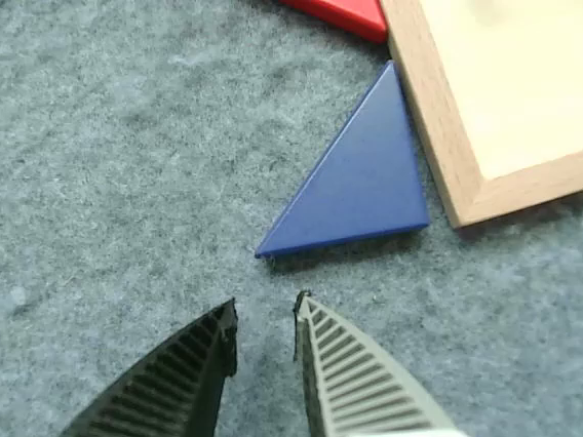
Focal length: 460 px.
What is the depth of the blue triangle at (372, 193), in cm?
12.4
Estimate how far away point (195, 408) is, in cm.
9.2
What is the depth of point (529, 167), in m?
0.122
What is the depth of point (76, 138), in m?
0.149
